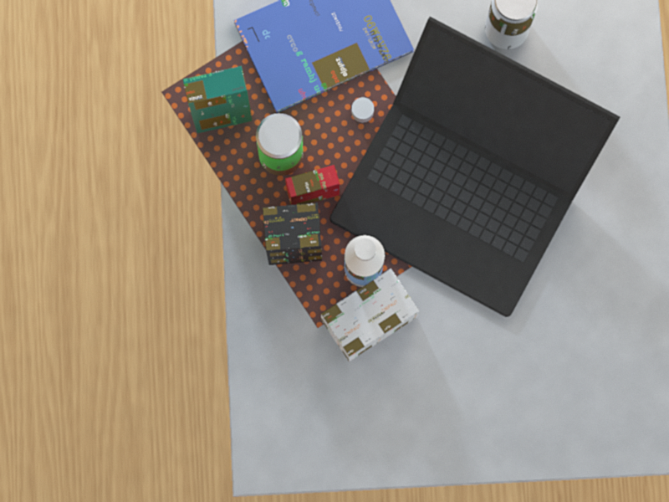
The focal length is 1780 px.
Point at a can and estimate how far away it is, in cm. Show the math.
Position in the image: (279, 144)
Endpoints: (257, 146), (302, 143)
Size in the image = √((302 − 257)² + (146 − 143)²) = 45 px
Real size ≈ 6.5 cm
Depth = focal length × real size / size in the image = 1780 × 6.5 / 45 = 257.1 cm
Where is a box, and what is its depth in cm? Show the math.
Position in the image: (218, 99)
Endpoints: (189, 106), (246, 93)
Size in the image = √((246 − 189)² + (106 − 93)²) = 58 px
Real size ≈ 8.3 cm
Depth = focal length × real size / size in the image = 1780 × 8.3 / 58 = 254.7 cm
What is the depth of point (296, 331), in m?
2.63
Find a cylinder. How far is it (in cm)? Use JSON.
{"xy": [362, 110], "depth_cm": 266.7}
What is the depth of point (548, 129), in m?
2.58
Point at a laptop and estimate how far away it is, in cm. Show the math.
Position in the image: (473, 167)
Endpoints: (417, 268), (524, 67)
Size in the image = √((524 − 417)² + (268 − 67)²) = 228 px
Real size ≈ 34.0 cm
Depth = focal length × real size / size in the image = 1780 × 34.0 / 228 = 265.4 cm
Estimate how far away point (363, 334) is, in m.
2.56
